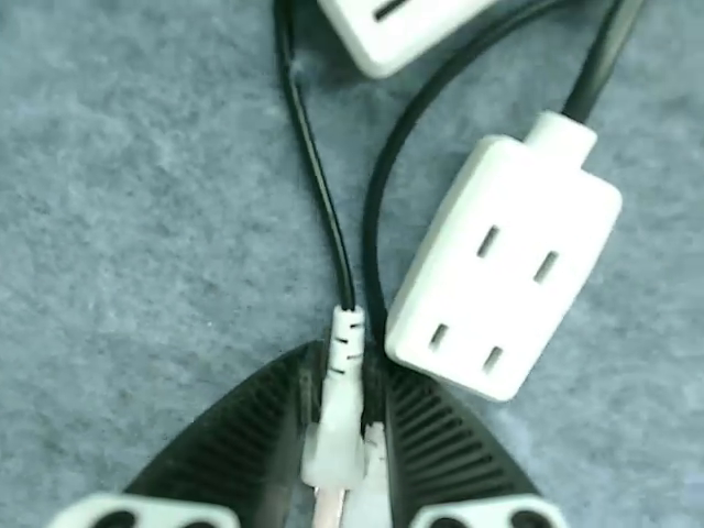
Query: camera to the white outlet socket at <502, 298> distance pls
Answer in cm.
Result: 9.6 centimetres
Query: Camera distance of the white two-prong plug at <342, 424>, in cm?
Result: 11.5 centimetres
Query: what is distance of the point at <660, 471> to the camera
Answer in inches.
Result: 5.3 inches
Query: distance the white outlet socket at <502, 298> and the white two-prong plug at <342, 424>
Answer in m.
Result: 0.048 metres
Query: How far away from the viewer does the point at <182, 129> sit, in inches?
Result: 4.1 inches
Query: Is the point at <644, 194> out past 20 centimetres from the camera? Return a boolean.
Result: false
